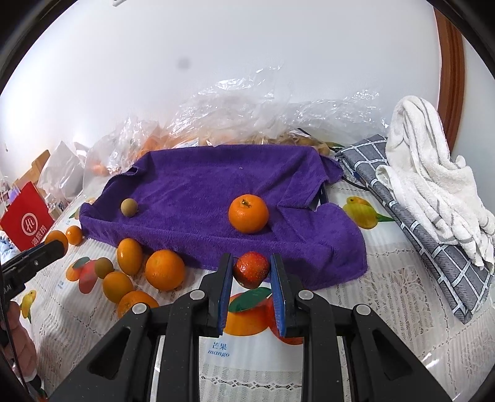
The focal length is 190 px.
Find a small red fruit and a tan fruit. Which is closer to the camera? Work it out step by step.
Small red fruit: at (251, 269), depth: about 10.4 cm
Tan fruit: at (104, 267), depth: about 16.2 cm
Compare the depths: 10.4 < 16.2
Closer to the camera: small red fruit
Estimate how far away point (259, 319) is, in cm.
13.8
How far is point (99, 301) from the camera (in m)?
0.145
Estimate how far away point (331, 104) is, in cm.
24.6
